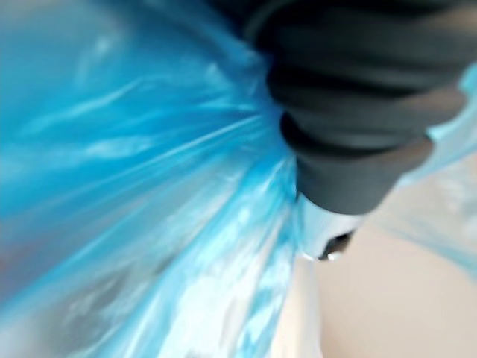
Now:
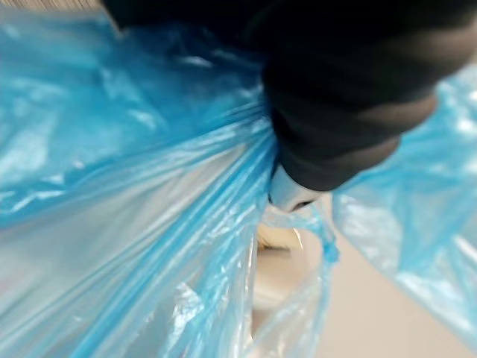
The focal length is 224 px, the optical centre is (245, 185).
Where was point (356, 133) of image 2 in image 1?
on the gripper
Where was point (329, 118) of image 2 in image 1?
moved
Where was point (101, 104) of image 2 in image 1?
out of view
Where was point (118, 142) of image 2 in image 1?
out of view
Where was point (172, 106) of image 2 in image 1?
out of view
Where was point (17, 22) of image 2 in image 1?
out of view
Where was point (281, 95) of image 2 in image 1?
on the gripper
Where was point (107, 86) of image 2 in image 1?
out of view
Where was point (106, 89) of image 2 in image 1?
out of view
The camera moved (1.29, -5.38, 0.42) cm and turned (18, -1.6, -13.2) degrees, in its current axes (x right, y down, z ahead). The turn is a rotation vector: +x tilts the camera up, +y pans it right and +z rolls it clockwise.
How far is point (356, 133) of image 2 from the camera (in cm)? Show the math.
Same point in image 1: it moves with the camera, so can't triangulate
Depth: about 7.5 cm
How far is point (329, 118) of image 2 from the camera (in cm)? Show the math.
Same point in image 1: it moved, so can't triangulate
Depth: about 7.3 cm
